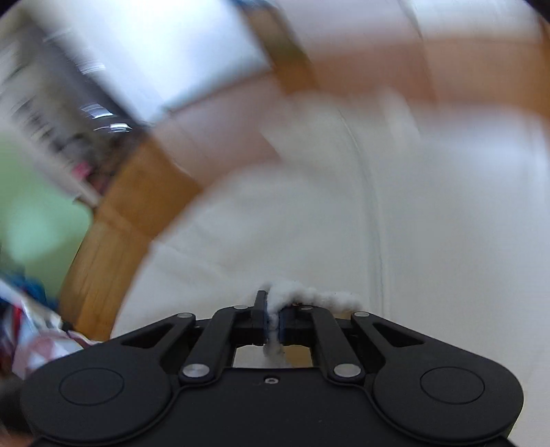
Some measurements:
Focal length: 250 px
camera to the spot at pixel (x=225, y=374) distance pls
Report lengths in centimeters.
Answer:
roughly 5.2 centimeters
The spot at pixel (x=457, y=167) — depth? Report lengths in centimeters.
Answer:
roughly 23.0 centimeters
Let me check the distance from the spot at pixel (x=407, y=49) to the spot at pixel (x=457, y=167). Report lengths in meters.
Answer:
roughly 0.510 meters
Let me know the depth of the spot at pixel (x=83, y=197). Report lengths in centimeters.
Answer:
roughly 76.9 centimeters
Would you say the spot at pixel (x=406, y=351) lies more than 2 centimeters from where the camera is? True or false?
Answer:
true
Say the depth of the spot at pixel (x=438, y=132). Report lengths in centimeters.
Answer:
roughly 27.2 centimeters
